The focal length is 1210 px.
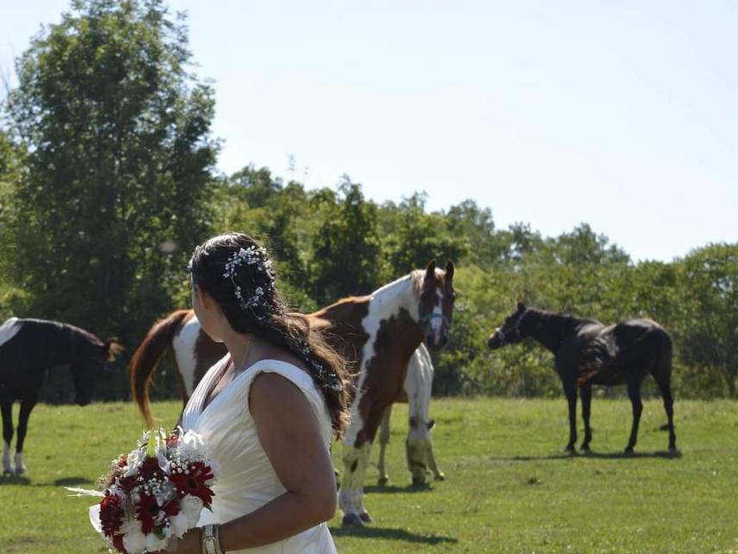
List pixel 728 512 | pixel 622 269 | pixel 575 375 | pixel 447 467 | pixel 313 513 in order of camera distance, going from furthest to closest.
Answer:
pixel 622 269 → pixel 575 375 → pixel 447 467 → pixel 728 512 → pixel 313 513

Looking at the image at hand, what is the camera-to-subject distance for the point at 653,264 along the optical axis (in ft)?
109

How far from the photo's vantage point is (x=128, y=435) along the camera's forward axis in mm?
20445

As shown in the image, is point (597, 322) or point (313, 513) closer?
point (313, 513)

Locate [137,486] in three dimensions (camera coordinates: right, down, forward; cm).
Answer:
(-67, 61, 351)

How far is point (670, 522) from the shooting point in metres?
11.9

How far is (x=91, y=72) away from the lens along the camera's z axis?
42026mm

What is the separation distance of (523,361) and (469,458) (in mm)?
16014

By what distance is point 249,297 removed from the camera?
362cm

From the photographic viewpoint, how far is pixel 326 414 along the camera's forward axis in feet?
12.1

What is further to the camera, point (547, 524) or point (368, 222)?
point (368, 222)

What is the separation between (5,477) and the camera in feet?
51.7

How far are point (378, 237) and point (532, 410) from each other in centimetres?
2048

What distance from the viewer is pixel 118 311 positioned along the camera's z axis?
42320 millimetres

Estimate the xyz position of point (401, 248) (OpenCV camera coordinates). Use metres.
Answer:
(1.26, -1.11, 46.43)

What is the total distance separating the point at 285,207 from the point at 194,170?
191 inches

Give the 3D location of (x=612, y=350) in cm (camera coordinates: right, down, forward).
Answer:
(401, 120, 1998)

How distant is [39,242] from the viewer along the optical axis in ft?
137

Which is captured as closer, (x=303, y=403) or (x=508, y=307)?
(x=303, y=403)

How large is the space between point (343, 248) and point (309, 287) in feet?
6.24

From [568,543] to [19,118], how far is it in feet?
118

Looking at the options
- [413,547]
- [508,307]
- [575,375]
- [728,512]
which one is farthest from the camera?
[508,307]

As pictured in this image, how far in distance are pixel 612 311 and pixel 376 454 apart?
1657 centimetres
